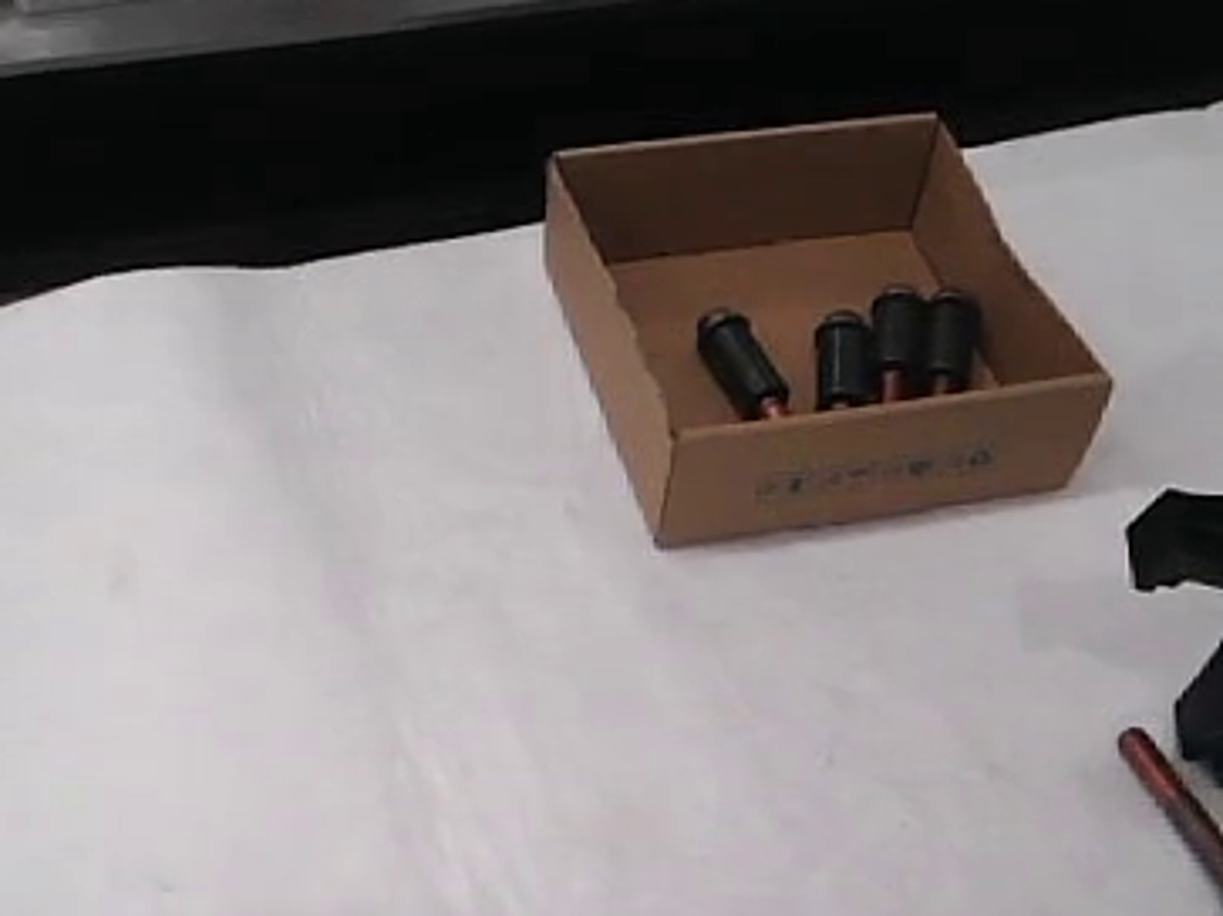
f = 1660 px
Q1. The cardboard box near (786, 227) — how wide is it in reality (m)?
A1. About 0.161 m.

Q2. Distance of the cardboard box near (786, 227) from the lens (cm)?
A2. Close to 64.8 cm.

